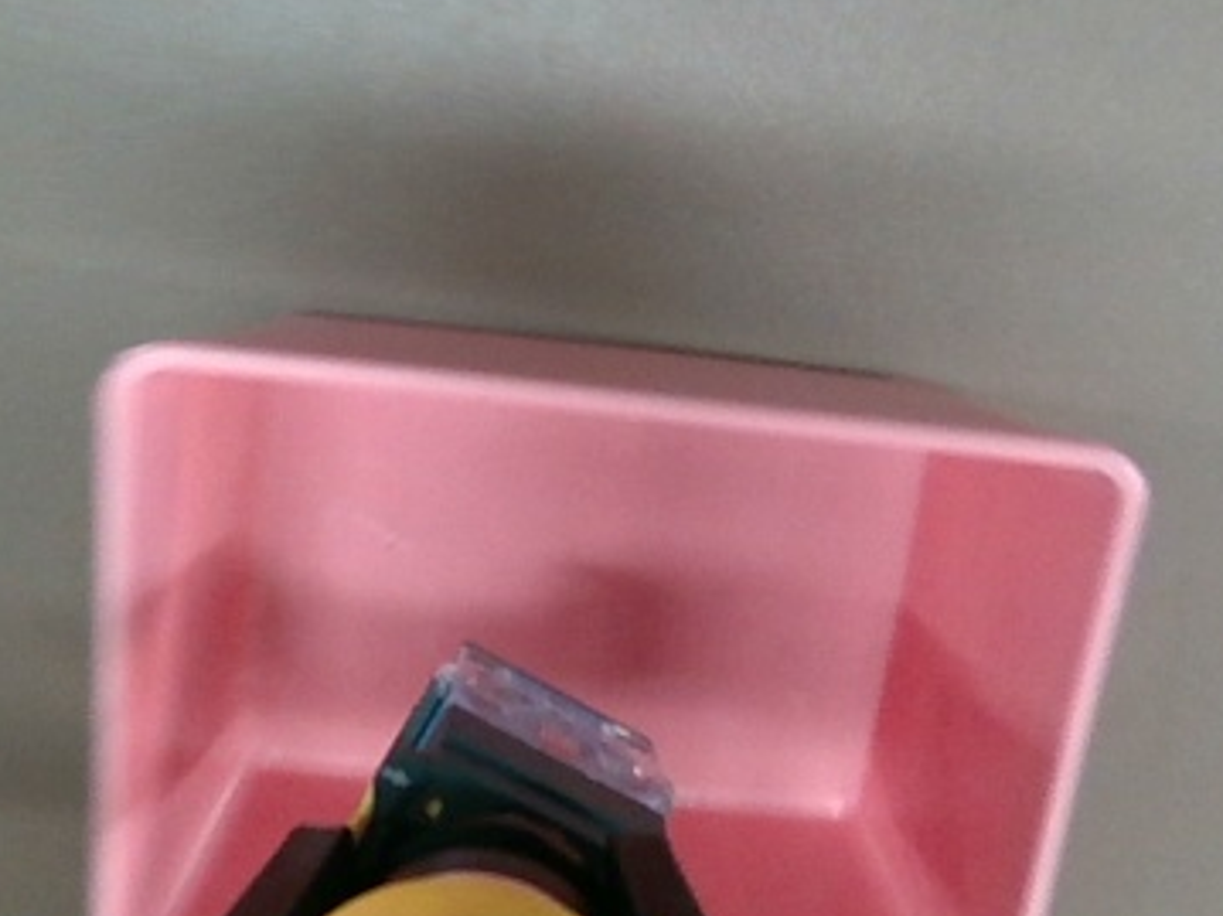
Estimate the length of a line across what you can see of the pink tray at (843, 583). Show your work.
Actual size ~ 14.3 cm
Edge pixels: (97, 623), (1089, 727)
Size in pixels = sqrt((1089 - 97)**2 + (727 - 623)**2) = 997 px
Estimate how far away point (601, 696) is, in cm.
26.0
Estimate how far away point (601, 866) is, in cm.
15.5
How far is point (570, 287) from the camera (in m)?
0.241
